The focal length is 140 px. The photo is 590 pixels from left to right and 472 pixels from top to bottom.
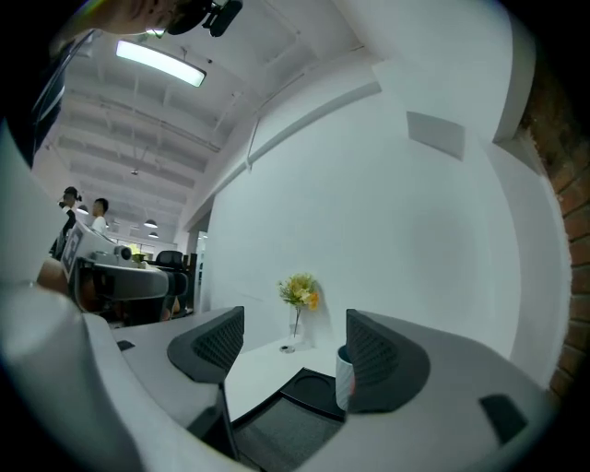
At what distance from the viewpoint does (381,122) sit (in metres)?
0.51

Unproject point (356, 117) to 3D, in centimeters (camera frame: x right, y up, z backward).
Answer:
(34.3, 67.7, -60.4)

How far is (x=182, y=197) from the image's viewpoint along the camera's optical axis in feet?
15.87

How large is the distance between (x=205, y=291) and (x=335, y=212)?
171.7cm

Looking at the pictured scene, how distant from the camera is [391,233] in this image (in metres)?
0.43

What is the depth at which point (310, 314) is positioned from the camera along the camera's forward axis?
0.56 metres

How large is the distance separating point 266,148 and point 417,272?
1.35 metres

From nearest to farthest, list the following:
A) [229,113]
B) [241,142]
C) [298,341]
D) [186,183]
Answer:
[298,341]
[241,142]
[229,113]
[186,183]

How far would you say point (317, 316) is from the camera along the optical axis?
0.54 m

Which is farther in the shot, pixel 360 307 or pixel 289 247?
pixel 289 247

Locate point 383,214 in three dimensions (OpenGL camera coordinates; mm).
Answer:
(323, 85, -461)

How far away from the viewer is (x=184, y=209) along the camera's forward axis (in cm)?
451.1

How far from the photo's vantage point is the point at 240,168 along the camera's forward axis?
1369 mm

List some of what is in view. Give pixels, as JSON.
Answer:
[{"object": "cup", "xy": [343, 377]}]

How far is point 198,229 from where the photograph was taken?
4.25 meters

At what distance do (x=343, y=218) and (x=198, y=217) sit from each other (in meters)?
3.46

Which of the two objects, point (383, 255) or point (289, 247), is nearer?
point (383, 255)

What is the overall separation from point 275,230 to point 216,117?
262.2cm
